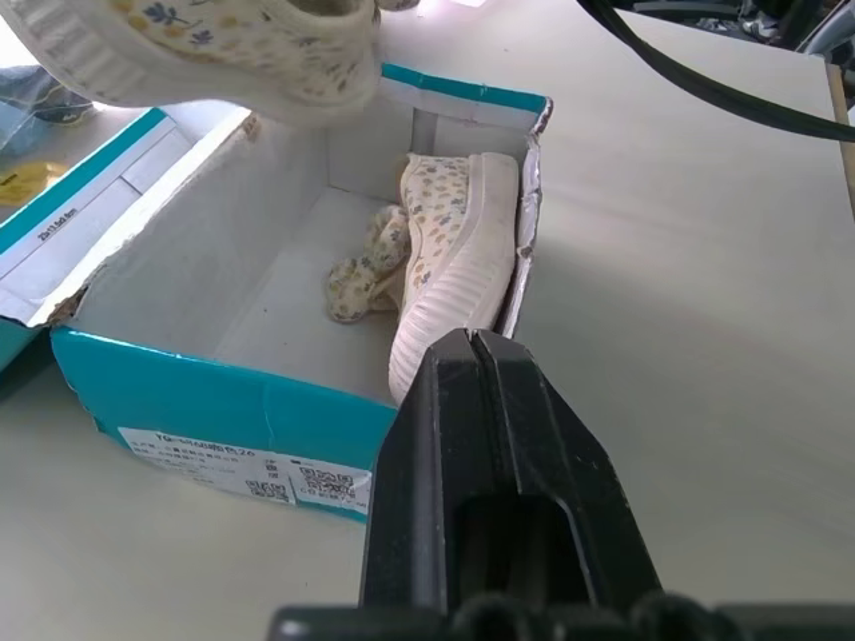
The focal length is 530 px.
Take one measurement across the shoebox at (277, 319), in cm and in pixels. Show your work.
True size ≈ 23.1 cm
Opposite edges: (160, 466), (468, 83)
Size in the image = sqrt((468 - 160)^2 + (466 - 83)^2) = 491 px
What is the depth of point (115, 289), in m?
0.17
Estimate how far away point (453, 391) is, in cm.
6.9
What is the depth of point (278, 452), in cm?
16.9
